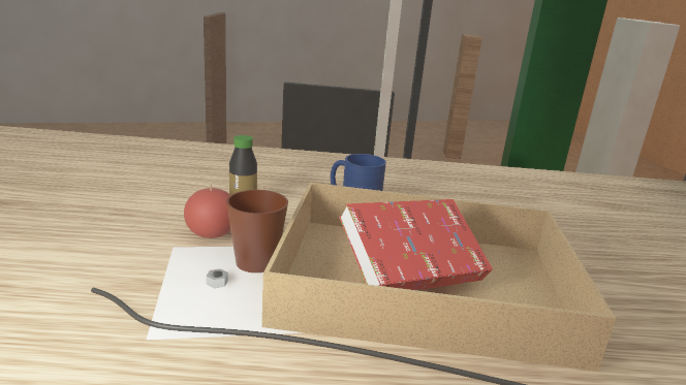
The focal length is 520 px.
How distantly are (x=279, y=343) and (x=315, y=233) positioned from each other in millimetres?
279

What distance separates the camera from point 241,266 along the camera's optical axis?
0.739m

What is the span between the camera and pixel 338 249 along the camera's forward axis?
2.672 feet

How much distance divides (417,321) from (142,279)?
373 mm

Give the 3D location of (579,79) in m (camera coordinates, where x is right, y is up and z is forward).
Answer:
(0.938, 0.447, 2.028)

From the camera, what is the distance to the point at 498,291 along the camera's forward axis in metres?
0.733

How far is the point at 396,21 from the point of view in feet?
6.425

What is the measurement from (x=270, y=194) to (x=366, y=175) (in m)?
0.197

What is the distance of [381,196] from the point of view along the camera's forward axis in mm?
862

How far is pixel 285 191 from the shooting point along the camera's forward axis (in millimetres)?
1024

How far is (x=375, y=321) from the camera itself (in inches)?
23.75

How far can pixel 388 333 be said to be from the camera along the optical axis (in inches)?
23.91

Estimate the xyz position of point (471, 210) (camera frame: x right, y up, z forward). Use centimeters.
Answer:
(21.3, -2.9, 85.1)

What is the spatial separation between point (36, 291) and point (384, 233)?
0.443 meters

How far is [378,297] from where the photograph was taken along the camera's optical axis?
23.26 inches

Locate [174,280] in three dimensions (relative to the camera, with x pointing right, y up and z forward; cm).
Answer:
(-22.7, -11.9, 70.6)
